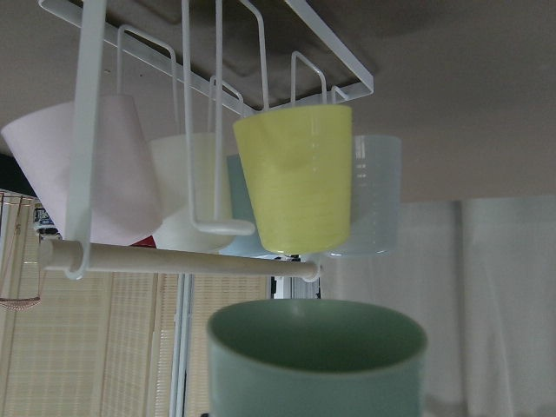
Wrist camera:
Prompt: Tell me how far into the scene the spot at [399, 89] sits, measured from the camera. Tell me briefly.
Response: 34.5 centimeters or so.

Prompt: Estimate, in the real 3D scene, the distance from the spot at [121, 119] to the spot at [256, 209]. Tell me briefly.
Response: It's about 9.9 centimeters.

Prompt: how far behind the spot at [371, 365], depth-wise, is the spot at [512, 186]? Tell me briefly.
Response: 38.0 centimeters farther.

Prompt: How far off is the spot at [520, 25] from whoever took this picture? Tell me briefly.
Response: About 26.2 centimeters from the camera.

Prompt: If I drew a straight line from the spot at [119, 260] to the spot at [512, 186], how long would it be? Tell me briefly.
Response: Around 53.2 centimeters, point to point.

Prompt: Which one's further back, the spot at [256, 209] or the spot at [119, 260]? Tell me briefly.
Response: The spot at [256, 209] is the farther one.

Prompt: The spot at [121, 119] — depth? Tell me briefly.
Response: It's roughly 24.3 centimeters from the lens.

